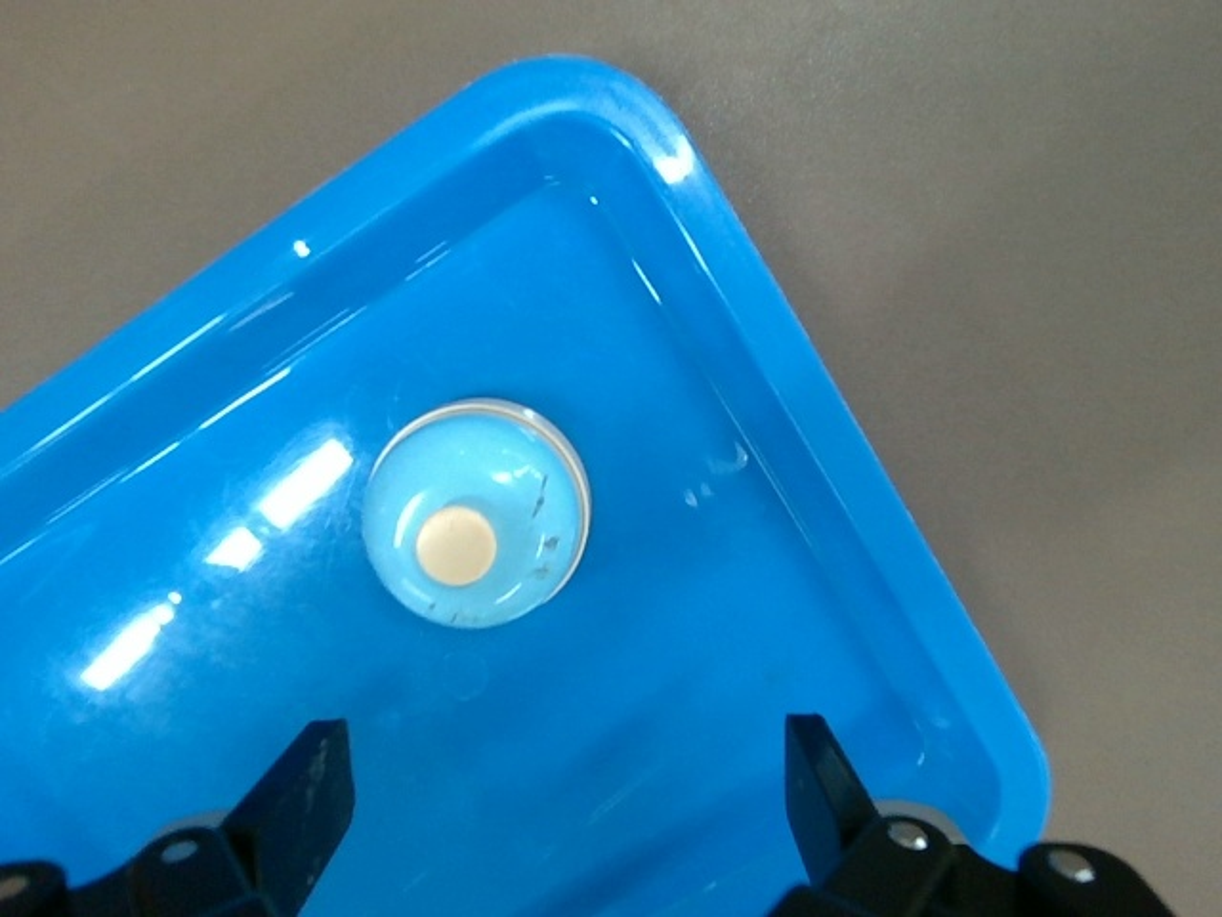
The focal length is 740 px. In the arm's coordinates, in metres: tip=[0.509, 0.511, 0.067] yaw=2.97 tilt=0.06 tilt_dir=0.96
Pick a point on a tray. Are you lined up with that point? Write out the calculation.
Tray: pixel (541, 249)
Where the gripper would land: (583, 618)
Error right in the picture ≈ -0.010 m
Error up in the picture ≈ 0.111 m
Picture right, in the arm's axes = (cos(yaw), sin(yaw)) = (cos(2.97), sin(2.97)) = (-0.985, 0.171)
Picture up, in the arm's axes = (-sin(yaw), cos(yaw)) = (-0.171, -0.985)
Move = error right * picture right + error up * picture up = -0.010 * (-0.985, 0.171) + 0.111 * (-0.171, -0.985) = (-0.009, -0.111) m
New position = tip + move = (0.509, 0.511) + (-0.009, -0.111) = (0.500, 0.400) m
Length of the move = sqrt((-0.009)^2 + (-0.111)^2) = 0.111 m
Lined up (within 0.02 m)? 0.111 >= 0.02, so no
